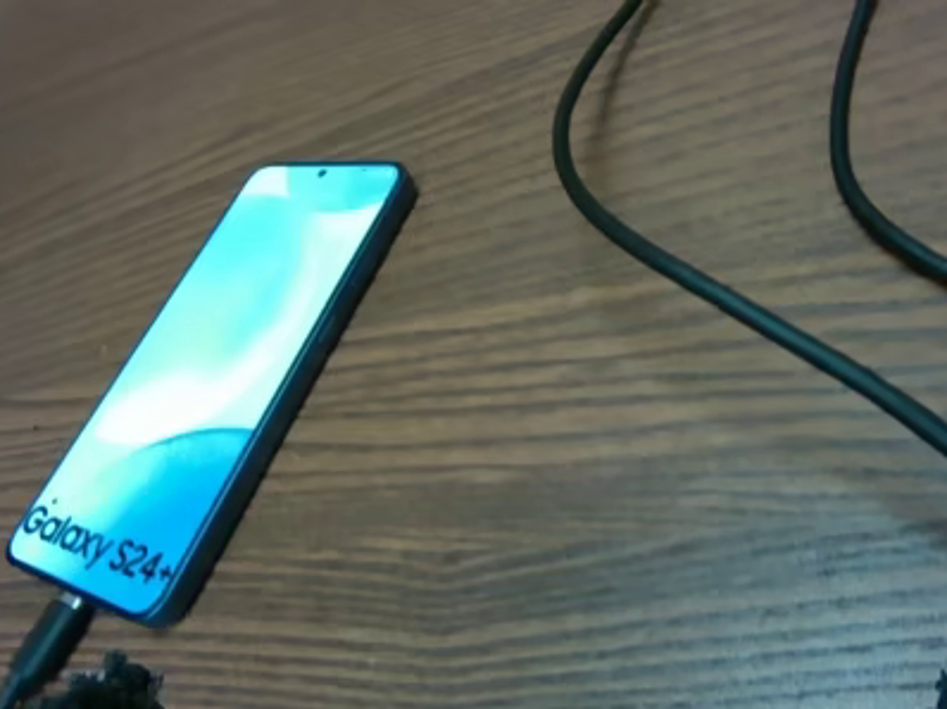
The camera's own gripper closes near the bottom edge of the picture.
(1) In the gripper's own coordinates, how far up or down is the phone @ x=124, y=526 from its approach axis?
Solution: Down by 44 millimetres.
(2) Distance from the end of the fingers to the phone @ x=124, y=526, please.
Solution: 170 millimetres.
